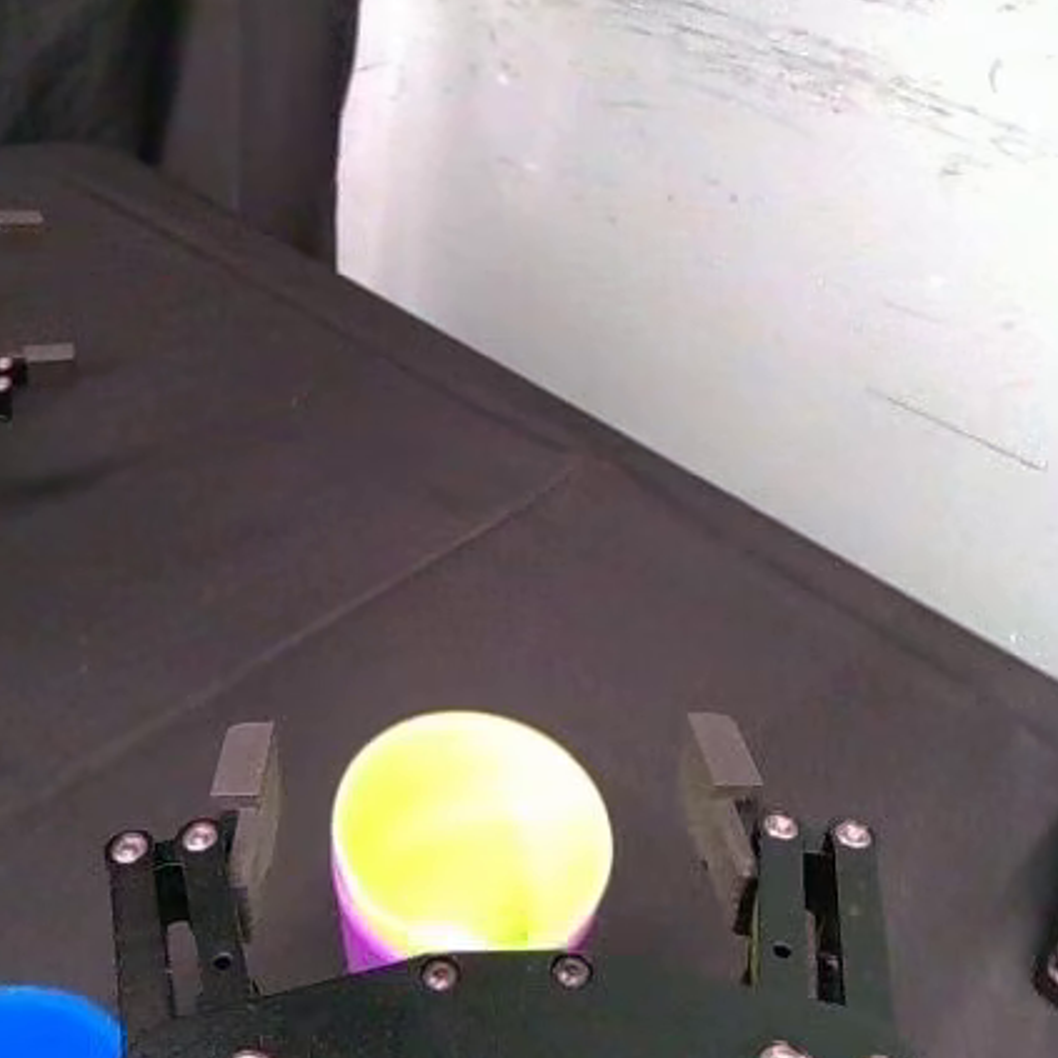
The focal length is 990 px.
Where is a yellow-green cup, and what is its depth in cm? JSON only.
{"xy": [471, 836], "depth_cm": 25.4}
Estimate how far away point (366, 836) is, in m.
0.242
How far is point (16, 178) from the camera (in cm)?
76.0
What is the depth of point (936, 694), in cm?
39.9
